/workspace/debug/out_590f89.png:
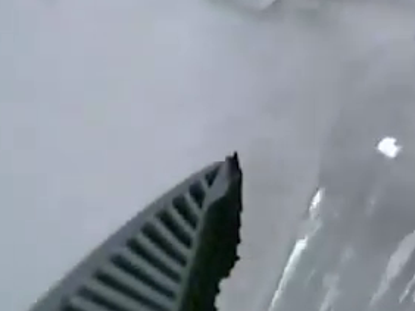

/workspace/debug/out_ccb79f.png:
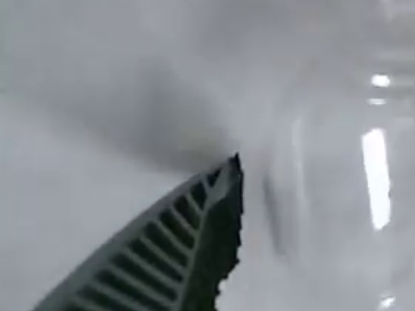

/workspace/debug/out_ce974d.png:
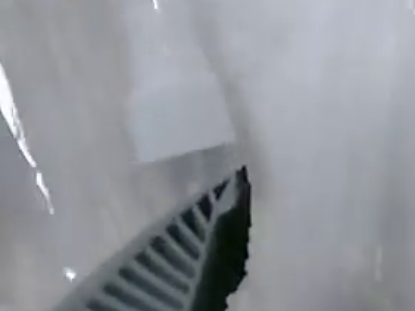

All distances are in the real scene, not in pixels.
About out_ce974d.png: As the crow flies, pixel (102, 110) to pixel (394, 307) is 9 centimeters.
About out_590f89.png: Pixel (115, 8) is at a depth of 19 centimeters.
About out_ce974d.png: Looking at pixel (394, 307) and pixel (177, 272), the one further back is pixel (394, 307).
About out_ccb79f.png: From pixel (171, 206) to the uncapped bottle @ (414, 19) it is 5 centimeters.
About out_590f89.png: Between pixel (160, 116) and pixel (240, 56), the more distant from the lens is pixel (160, 116).
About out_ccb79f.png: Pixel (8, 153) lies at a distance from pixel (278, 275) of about 6 centimeters.
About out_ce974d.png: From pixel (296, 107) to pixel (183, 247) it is 7 centimeters.
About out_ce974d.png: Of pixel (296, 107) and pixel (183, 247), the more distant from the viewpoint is pixel (296, 107).
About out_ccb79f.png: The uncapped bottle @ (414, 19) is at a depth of 11 centimeters.
